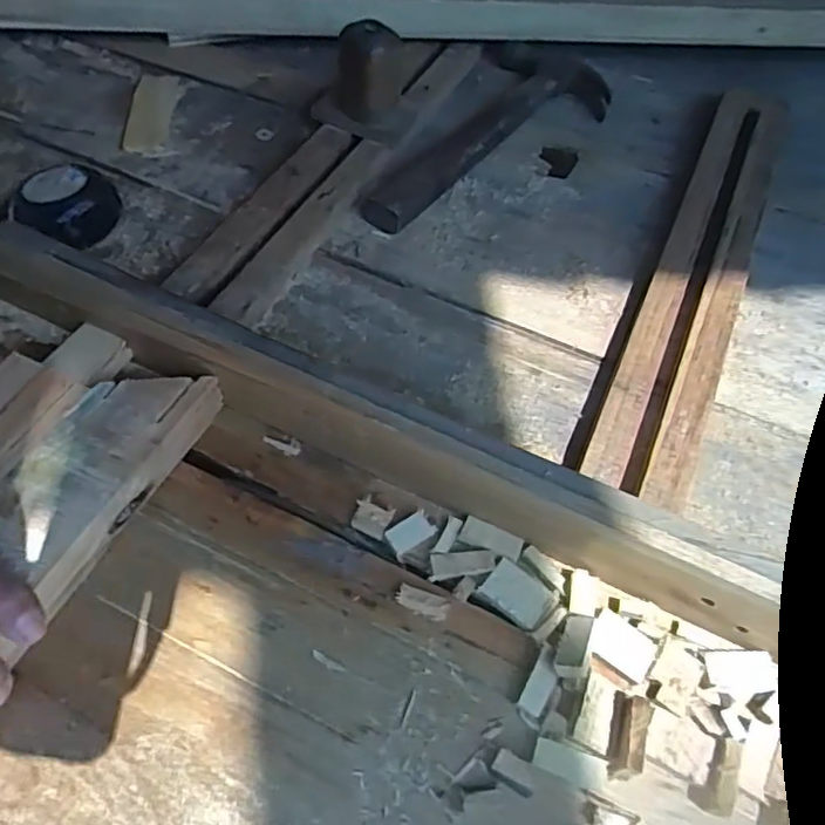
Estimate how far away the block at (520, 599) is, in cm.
33.0
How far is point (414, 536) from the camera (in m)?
0.342
